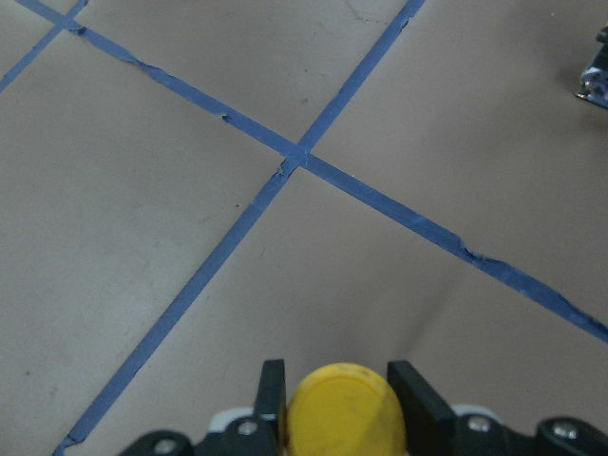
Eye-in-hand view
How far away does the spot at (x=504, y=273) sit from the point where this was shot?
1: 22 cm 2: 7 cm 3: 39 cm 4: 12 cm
1
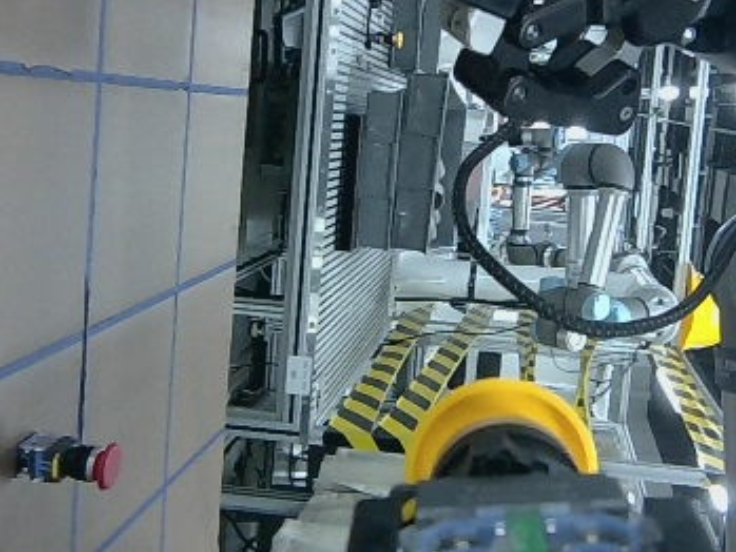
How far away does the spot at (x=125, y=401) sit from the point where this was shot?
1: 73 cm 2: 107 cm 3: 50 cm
2
